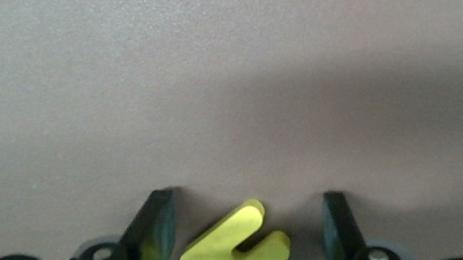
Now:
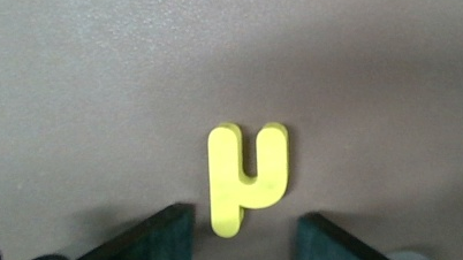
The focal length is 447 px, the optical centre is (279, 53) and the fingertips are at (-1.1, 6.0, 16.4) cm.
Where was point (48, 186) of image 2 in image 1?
[62, 188]
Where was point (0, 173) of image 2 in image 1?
[18, 171]
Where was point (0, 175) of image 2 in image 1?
[18, 173]
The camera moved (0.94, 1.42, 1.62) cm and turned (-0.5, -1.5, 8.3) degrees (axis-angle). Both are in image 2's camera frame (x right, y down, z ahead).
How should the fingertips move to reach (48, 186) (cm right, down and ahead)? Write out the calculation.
In image 1: (62, 188)
Lens distortion: small
Corrected for the turn = (62, 188) rotated by (0.5, 1.5, -8.3) degrees = (98, 211)
Parallax in x = 98 - 48 = 50 px
Pixels from centre = 98 - 279 = -181 px
Depth = (focal length · move right - pixels from centre · move ahead) / parallax = (447 · 0.94 - (-181) · 1.62) / 50 = (420.18 - (-293.22)) / 50 = 713.4 / 50 = 14.3 cm
Right of the camera = (x - centre x) · depth / focal length = (48 - 279) · 14.3 / 447 = -7.4 cm
Down from the camera = (y - centre y) · depth / focal length = (186 - 53) · 14.3 / 447 = 4.3 cm
Offset = (right, down, depth) - fingertips = (-7.4, 4.3, 14.3) - (-1.1, 6.0, 16.4) = (-6.3, -1.7, -2.1) cm
Would the fingertips close on that exact spot? no
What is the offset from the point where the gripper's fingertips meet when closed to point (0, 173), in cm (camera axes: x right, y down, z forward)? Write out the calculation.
In image 1: (18, 171)
Lens distortion: small
Corrected for the turn = (18, 171) rotated by (0.5, 1.5, -8.3) degrees = (53, 200)
Parallax in x = 53 - 0 = 53 px
Pixels from centre = 53 - 279 = -226 px
Depth = (focal length · move right - pixels from centre · move ahead) / parallax = (447 · 0.94 - (-226) · 1.62) / 53 = (420.18 - (-366.12)) / 53 = 786.3 / 53 = 14.8 cm
Right of the camera = (x - centre x) · depth / focal length = (0 - 279) · 14.8 / 447 = -9.2 cm
Down from the camera = (y - centre y) · depth / focal length = (173 - 53) · 14.8 / 447 = 4.0 cm
Offset = (right, down, depth) - fingertips = (-9.2, 4.0, 14.8) - (-1.1, 6.0, 16.4) = (-8.1, -2.0, -1.6) cm
Would the fingertips close on that exact spot? no
